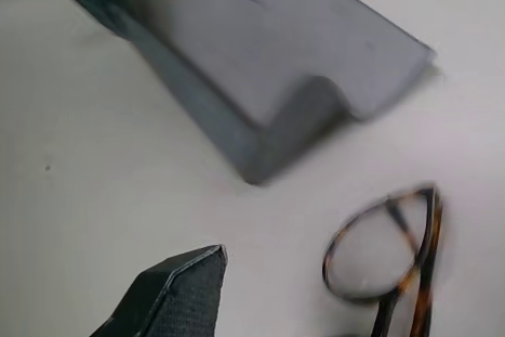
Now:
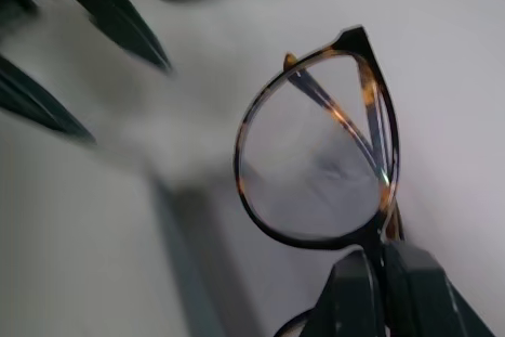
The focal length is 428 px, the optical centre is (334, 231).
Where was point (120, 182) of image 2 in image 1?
[41, 71]
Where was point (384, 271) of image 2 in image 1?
on the gripper
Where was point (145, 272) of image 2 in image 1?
[81, 118]
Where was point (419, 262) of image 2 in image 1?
on the gripper
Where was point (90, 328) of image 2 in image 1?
[45, 167]
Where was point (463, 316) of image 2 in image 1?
on the gripper
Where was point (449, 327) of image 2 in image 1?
on the gripper
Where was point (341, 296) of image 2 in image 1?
on the gripper
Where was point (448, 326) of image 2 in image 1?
on the gripper
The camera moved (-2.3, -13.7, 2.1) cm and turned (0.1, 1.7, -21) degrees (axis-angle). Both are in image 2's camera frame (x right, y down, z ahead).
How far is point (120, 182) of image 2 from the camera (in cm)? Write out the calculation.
Same point in image 1: (41, 71)
Lens distortion: small
Corrected for the turn = (41, 71) rotated by (-0.1, -1.7, 21) degrees = (101, -29)
Parallax in y = -29 - 182 = -211 px
Pixels from centre = -29 - 231 = -260 px
Depth = (focal length * move down - pixels from centre * move ahead) / parallax = (428 * (-13.7) - (-260) * 2.1) / (-211) = (-5863.6 - (-546)) / (-211) = -5317.6 / (-211) = 25.2 cm
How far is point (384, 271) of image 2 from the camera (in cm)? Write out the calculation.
Same point in image 1: it moves with the camera, so can't triangulate
Depth by eye ~ 8.6 cm
